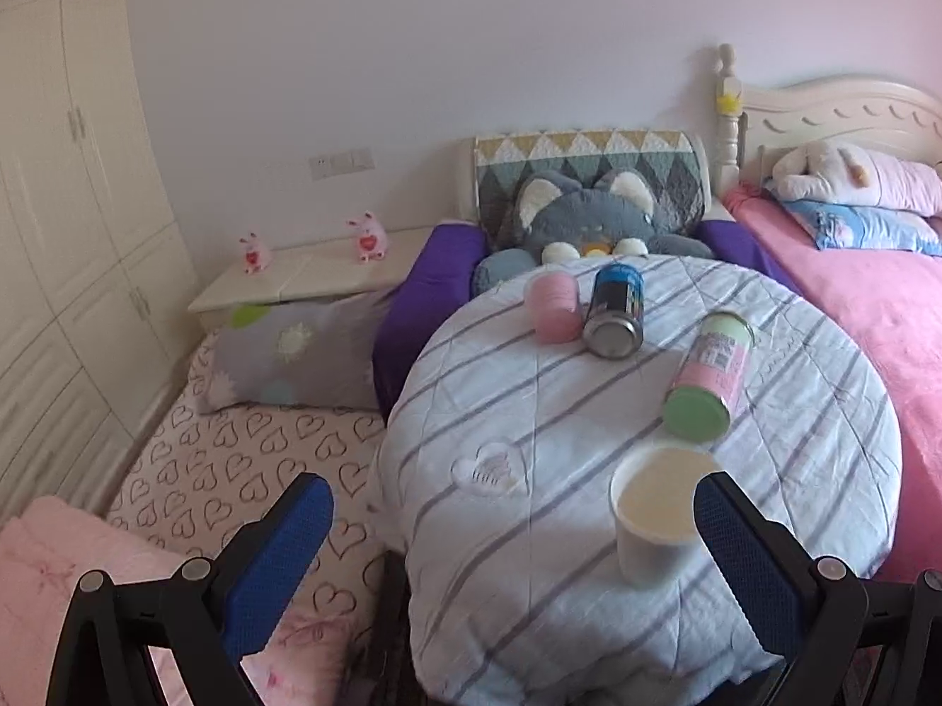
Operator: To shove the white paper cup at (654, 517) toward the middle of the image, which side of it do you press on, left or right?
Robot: right
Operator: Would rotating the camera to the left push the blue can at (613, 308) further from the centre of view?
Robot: yes
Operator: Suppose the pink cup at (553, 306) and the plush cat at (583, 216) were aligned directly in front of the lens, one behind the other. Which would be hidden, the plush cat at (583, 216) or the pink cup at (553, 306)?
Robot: the plush cat
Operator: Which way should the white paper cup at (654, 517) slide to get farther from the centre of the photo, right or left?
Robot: right
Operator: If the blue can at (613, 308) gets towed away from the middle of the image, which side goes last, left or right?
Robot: left
